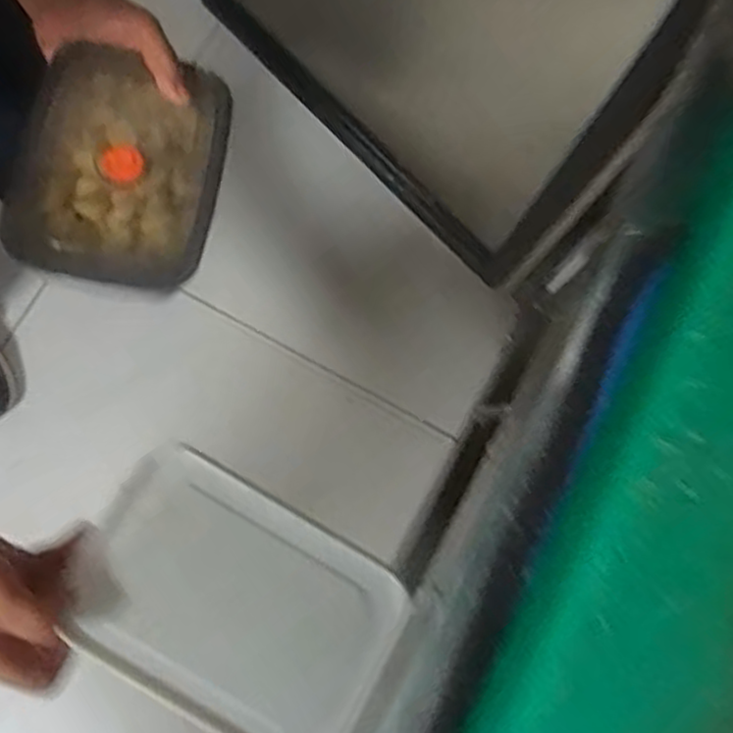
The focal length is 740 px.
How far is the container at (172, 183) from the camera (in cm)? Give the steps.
Edge pixels: (131, 50), (80, 279)
Real size ~ 16.9 cm
Size in pixels = sqrt((131 - 80)**2 + (279 - 50)**2) = 235 px
Depth = focal length * real size / size in pixels = 740 * 16.9 / 235 = 53.2 cm
